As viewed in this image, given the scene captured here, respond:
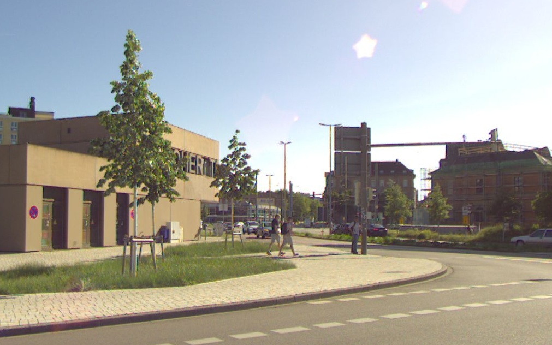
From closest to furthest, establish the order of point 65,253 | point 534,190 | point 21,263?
point 21,263
point 65,253
point 534,190

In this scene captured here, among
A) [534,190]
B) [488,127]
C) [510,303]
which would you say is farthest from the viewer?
[534,190]

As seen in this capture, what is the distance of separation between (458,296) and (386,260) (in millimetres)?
8550

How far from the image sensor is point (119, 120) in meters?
13.5

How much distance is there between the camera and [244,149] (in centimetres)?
2699

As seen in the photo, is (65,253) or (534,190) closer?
(65,253)

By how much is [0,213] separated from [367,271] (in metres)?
16.2

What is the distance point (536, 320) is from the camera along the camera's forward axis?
8.05 metres

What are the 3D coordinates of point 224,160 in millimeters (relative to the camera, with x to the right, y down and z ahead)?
(-2499, -554, 25919)

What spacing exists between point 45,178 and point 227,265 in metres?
12.6

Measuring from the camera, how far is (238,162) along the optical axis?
2633 cm

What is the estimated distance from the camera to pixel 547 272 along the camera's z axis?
15891 mm

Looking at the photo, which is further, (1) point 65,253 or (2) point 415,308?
(1) point 65,253

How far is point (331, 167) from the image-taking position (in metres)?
27.2

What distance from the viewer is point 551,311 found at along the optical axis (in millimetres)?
8797

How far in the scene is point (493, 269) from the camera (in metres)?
16.7

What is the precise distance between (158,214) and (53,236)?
10013 millimetres

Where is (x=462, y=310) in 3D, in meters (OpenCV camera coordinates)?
(2.88, 2.10, 8.85)

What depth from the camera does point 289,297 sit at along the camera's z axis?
10.1 meters

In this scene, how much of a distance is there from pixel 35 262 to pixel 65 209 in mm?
8225

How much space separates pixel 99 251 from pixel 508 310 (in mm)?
17133

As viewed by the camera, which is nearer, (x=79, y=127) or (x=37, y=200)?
(x=37, y=200)

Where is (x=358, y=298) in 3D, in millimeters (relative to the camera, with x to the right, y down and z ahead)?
(1449, 2179, 9840)
